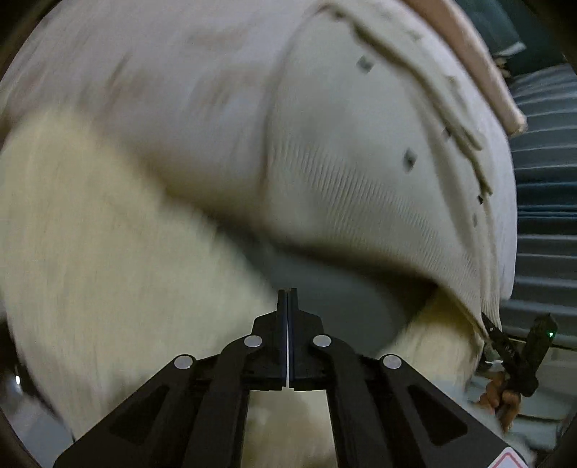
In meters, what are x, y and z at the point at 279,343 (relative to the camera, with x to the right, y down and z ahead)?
(-0.004, 0.041, 0.081)

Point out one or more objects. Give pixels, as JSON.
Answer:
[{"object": "lifted hem", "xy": [415, 252]}, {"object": "blurred cream fluffy mass", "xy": [108, 270]}]

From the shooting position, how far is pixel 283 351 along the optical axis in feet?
0.254

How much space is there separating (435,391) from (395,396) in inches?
0.63

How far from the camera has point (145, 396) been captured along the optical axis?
1.74 inches

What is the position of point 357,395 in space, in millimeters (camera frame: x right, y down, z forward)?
(20, 46, 51)

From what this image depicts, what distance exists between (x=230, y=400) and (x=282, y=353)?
3.1 centimetres

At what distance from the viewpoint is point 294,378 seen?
2.57 inches

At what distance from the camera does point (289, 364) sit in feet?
0.233

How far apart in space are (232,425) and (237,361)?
0.028 metres

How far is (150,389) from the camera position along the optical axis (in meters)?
0.048

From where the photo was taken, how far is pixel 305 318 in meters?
0.098

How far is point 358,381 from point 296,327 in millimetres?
40

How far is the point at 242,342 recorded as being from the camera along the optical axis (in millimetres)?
78

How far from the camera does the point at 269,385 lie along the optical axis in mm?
65
